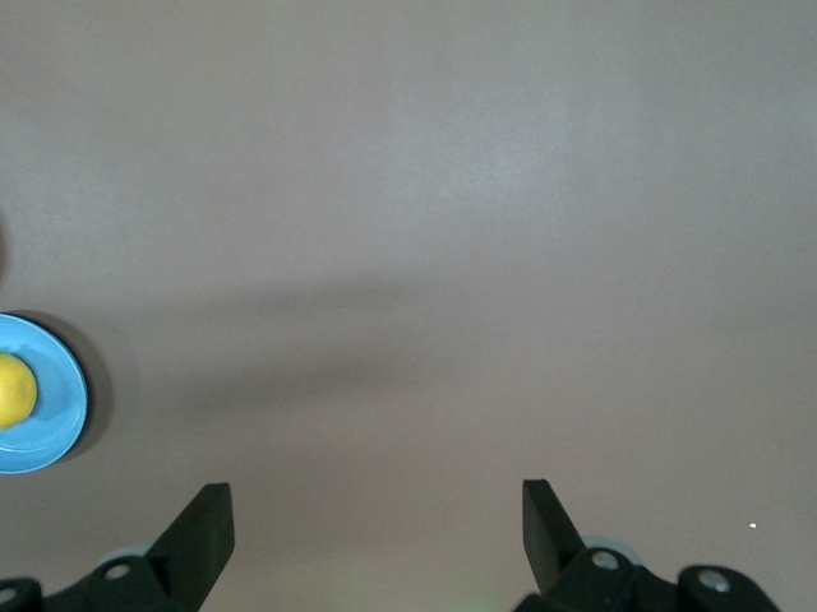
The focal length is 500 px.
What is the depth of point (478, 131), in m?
0.546
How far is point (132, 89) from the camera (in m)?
0.537
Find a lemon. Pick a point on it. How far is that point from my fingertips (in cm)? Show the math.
Where the fingertips would meet: at (379, 487), depth: about 16.4 cm
Lemon: at (12, 390), depth: about 54.3 cm
Ahead = object depth - fingertip depth = 54.3 - 16.4 = 37.9 cm
Right of the fingertips: about -43.2 cm
Down from the fingertips: about 3.2 cm
Straight-line distance = sqrt(ahead^2 + right^2 + down^2) = sqrt(37.9^2 + (-43.2)^2 + 3.2^2) = 57.6 cm
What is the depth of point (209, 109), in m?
0.541
